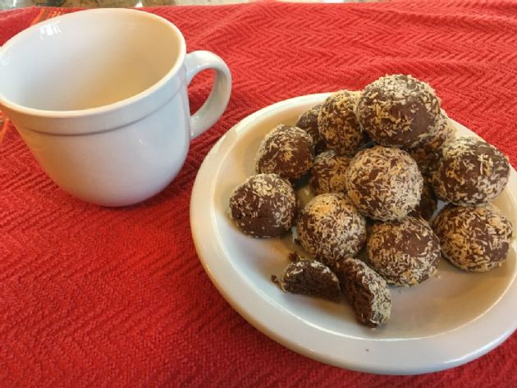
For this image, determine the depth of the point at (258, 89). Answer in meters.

0.460 m from the camera.

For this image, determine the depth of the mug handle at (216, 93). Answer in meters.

0.391 m from the camera.

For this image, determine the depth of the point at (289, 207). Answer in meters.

0.344 m from the camera.

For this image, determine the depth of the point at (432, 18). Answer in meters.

0.513 m from the camera.

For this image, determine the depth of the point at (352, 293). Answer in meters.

0.316 m from the camera.

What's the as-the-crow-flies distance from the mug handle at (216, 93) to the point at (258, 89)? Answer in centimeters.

Around 7.5 cm.

